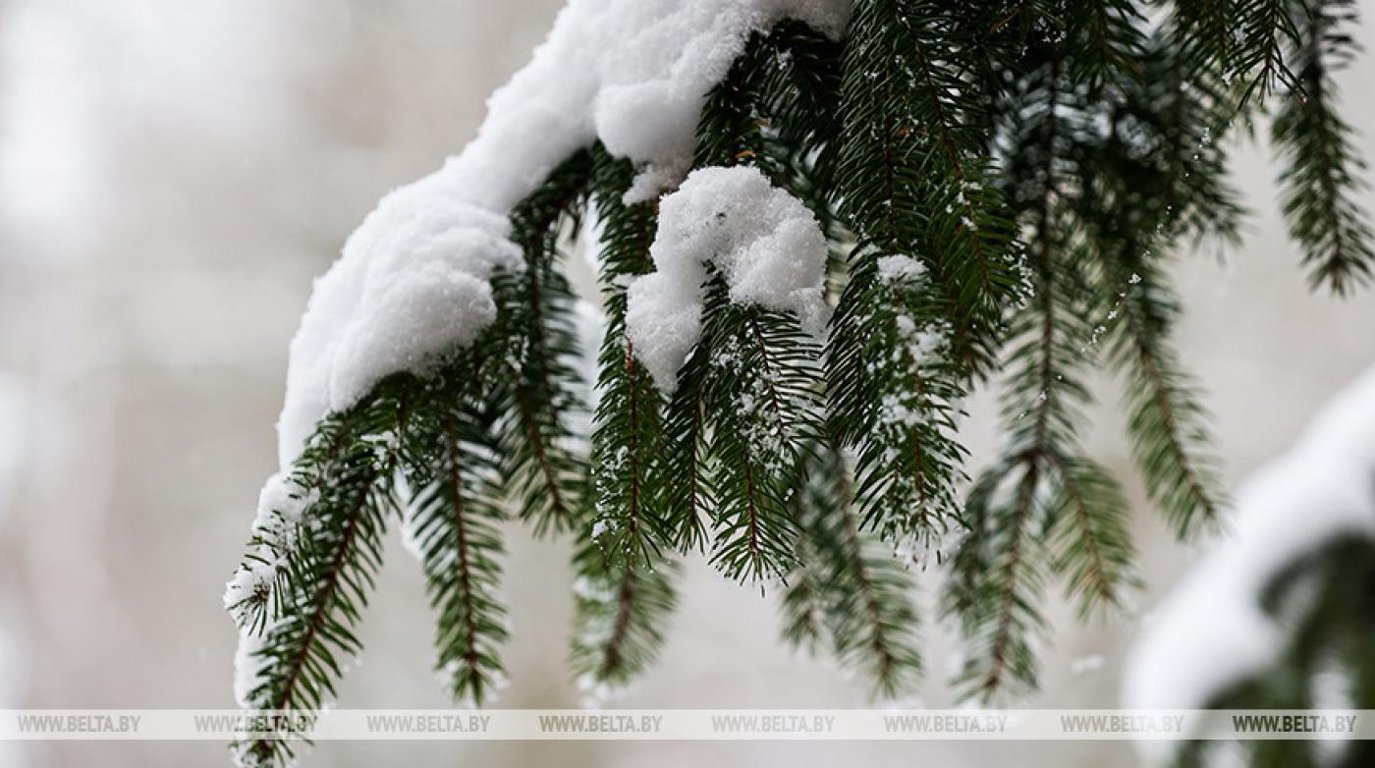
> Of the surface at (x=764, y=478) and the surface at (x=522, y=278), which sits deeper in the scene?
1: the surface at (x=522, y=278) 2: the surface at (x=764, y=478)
1
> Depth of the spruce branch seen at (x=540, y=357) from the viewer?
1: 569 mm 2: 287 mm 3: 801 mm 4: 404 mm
2
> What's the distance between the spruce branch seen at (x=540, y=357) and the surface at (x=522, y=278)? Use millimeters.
24 mm
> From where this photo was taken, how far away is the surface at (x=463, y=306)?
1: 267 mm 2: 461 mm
1
